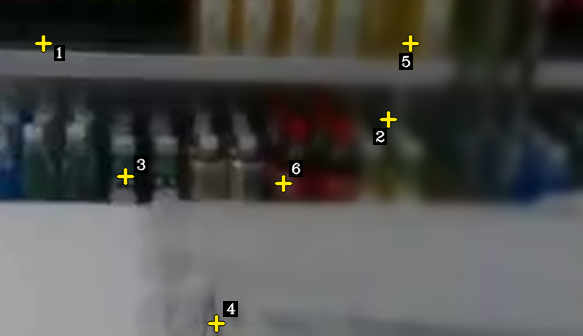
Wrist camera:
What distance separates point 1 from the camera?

Approx. 1.2 metres

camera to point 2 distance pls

Approx. 1.5 metres

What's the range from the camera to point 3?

Approx. 1.3 metres

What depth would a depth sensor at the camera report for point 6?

Approx. 1.3 metres

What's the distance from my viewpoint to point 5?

Approx. 1.3 metres

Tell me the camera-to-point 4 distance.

Approx. 0.4 metres

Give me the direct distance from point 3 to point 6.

Approx. 0.3 metres

